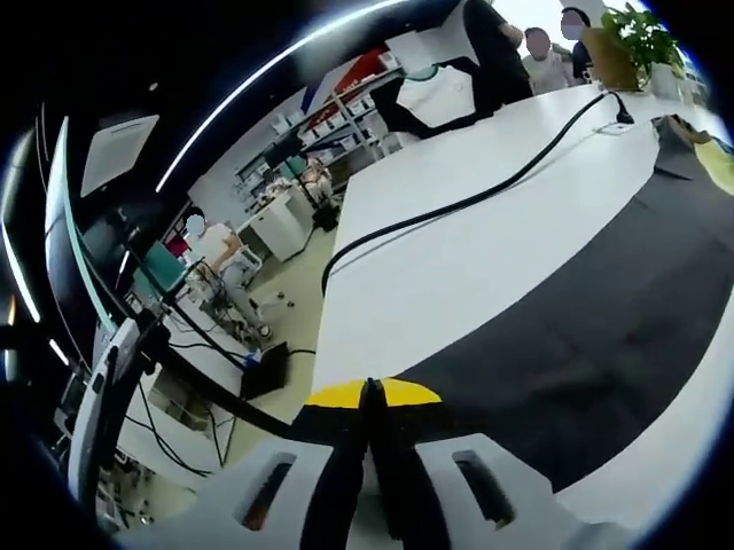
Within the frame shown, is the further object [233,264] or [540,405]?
[233,264]

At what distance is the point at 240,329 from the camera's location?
177.5 cm

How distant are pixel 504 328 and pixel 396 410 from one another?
6.9cm

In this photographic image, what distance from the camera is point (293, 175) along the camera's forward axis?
3.14 m

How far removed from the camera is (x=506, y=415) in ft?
0.25

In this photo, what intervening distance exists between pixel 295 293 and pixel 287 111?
3966 mm

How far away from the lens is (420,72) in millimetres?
679

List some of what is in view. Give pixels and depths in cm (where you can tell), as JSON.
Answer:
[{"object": "dark fabric", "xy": [596, 309]}, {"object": "white table", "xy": [459, 252], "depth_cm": 17.3}]

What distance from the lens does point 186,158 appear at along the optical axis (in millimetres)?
3407

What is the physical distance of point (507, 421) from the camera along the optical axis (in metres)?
0.07

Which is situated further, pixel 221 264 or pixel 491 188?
pixel 221 264

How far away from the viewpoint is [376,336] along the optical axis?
15.3 centimetres

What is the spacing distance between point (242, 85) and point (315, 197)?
7.207 ft

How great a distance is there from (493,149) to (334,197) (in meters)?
3.88

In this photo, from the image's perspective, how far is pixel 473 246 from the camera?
0.557 ft

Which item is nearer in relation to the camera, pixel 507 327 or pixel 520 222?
pixel 507 327

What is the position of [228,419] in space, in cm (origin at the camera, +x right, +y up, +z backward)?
(-97.4, -98.4, -115.7)

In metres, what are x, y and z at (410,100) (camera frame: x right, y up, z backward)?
(0.123, 0.611, -0.693)
